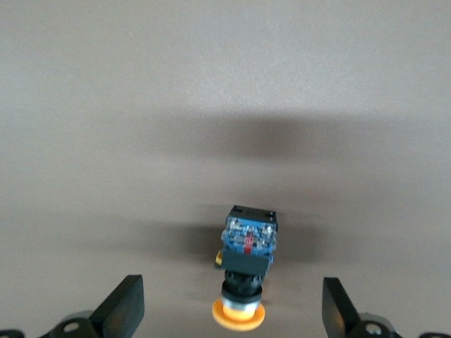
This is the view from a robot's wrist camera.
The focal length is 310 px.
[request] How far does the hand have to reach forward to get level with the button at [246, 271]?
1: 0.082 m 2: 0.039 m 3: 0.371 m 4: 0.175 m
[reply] 2: 0.039 m
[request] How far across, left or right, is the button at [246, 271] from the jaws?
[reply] 0.005 m to the right
